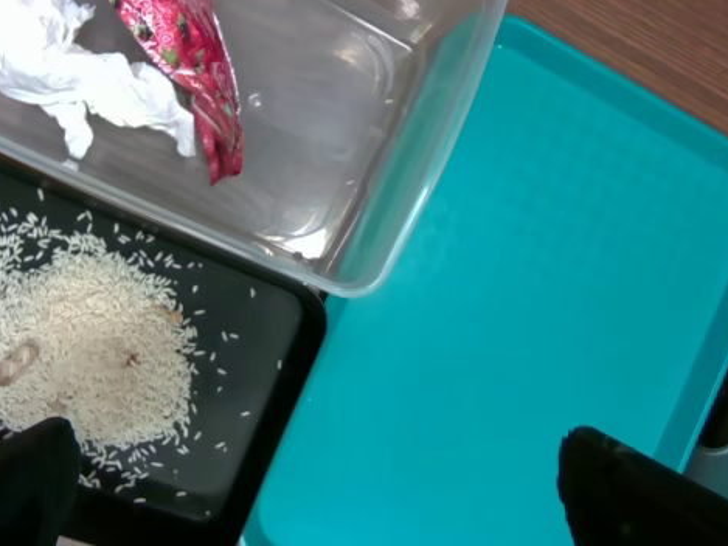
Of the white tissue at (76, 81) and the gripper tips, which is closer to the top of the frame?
The white tissue at (76, 81).
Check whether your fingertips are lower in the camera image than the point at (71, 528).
No.
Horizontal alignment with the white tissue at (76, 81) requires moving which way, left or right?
Left.
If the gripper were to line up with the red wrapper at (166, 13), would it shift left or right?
Left.
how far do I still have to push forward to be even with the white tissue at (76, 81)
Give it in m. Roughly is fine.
0.22 metres.
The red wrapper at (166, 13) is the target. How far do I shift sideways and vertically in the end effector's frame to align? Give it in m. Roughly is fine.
Left 0.09 metres, up 0.08 metres.
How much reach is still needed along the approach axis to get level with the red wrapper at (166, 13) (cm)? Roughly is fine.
24 centimetres.
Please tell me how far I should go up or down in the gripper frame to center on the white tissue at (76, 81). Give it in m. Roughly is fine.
Up 0.04 metres.
